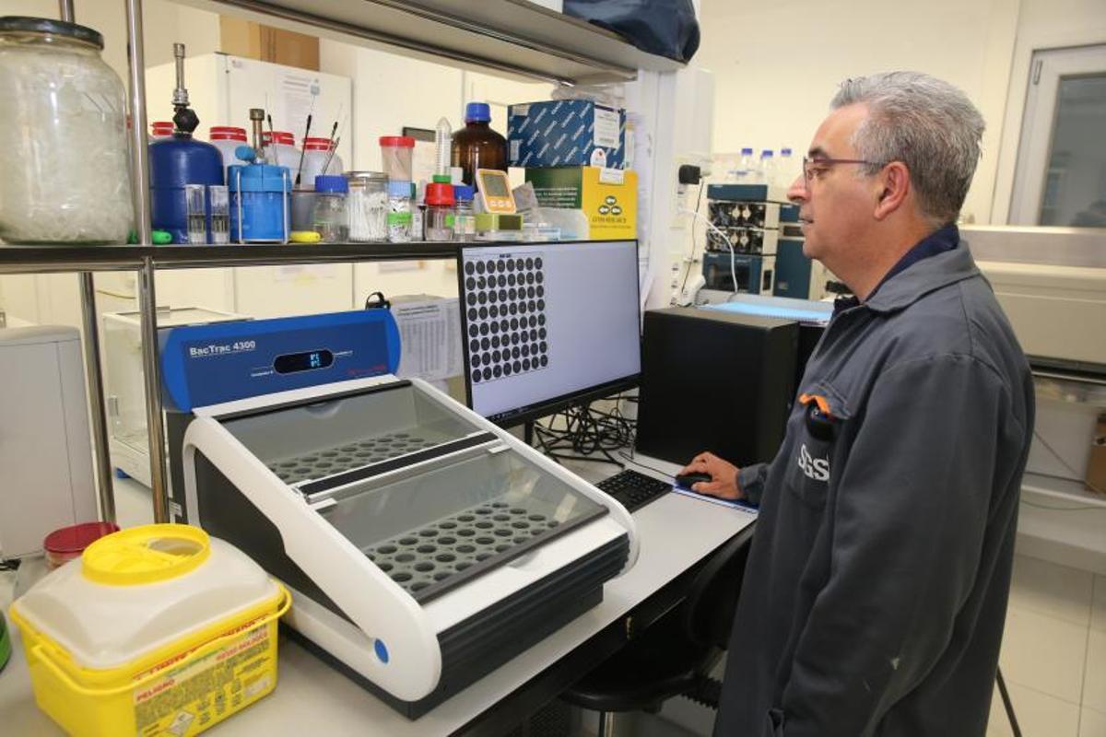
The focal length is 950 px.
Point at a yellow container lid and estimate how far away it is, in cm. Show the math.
Pixel: (143, 593)
Opposite edges: (18, 615), (260, 567)
Apparent span = √((260 − 18)² + (615 − 567)²) = 247 px
Physical span ≈ 28.2 cm
Depth = focal length × physical span / apparent span = 950 × 28.2 / 247 = 108.5 cm
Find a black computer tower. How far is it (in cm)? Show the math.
Pixel: (714, 384)
Opposite edges: (637, 420), (797, 347)
Apparent span = √((797 − 637)² + (420 − 347)²) = 176 px
Physical span ≈ 36.4 cm
Depth = focal length × physical span / apparent span = 950 × 36.4 / 176 = 196.5 cm
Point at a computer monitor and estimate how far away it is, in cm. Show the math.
Pixel: (547, 325)
Opposite edges: (465, 378), (636, 267)
Apparent span = √((636 − 465)² + (378 − 267)²) = 204 px
Physical span ≈ 38.1 cm
Depth = focal length × physical span / apparent span = 950 × 38.1 / 204 = 177.4 cm
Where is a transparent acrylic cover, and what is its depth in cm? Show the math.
Pixel: (415, 485)
Opposite edges: (226, 419), (601, 515)
Apparent span = √((601 − 226)² + (515 − 419)²) = 387 px
Physical span ≈ 55.0 cm
Depth = focal length × physical span / apparent span = 950 × 55.0 / 387 = 135.0 cm
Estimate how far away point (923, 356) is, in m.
1.156
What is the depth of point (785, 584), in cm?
133.0
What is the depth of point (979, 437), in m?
1.140
